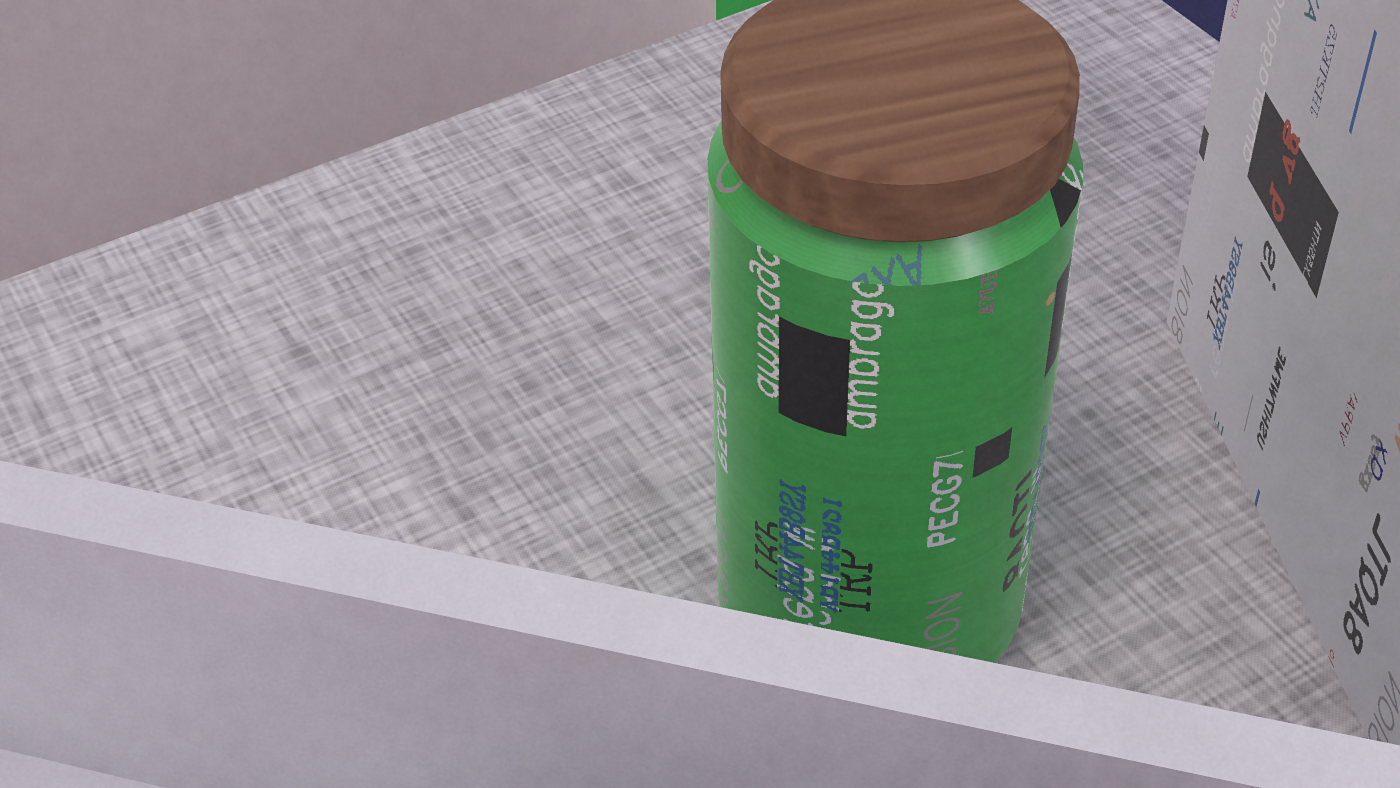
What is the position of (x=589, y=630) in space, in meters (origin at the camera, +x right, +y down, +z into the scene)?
(-0.017, 0.037, 0.320)

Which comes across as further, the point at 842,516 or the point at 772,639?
the point at 842,516

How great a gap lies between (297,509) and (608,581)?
72 millimetres

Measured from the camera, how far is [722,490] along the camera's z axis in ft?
1.250

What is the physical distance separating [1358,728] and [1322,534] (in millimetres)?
38

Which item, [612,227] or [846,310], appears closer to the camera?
[846,310]

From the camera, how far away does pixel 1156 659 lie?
0.407 meters

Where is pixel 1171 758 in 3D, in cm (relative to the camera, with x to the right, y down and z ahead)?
(7.0, 5.4, 30.1)

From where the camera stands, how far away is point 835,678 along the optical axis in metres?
0.312

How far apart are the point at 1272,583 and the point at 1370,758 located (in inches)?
4.84

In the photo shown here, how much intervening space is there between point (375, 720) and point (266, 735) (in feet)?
0.085

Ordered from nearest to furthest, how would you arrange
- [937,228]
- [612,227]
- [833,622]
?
[937,228]
[833,622]
[612,227]

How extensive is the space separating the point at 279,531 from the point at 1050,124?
0.141 meters

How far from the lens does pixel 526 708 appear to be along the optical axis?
33.5cm

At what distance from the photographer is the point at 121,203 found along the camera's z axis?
0.753 meters

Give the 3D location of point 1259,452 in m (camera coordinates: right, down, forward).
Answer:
(0.118, 0.012, 0.428)

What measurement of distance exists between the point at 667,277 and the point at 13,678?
18.6 cm

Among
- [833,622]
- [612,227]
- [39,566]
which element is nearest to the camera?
[39,566]

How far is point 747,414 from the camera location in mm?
354

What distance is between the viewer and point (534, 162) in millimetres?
525

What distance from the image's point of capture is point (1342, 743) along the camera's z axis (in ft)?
0.990

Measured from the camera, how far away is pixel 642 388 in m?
0.465

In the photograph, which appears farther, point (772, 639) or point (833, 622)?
point (833, 622)
